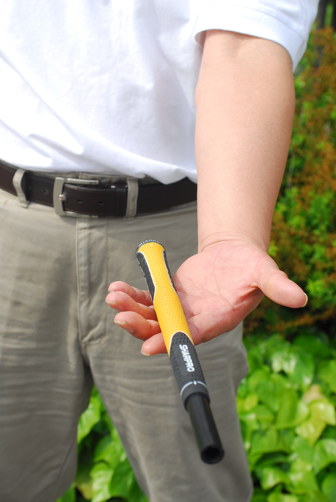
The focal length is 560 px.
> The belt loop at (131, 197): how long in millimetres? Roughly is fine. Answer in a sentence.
I'd put the belt loop at (131, 197) at 48 millimeters.
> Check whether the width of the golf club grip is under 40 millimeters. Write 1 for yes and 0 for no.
1
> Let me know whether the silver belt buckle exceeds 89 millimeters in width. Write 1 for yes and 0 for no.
0
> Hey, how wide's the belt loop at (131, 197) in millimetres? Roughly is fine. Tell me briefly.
Approximately 12 millimeters.
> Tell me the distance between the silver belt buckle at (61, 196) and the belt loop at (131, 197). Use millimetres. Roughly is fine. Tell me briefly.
About 82 millimeters, straight-line.
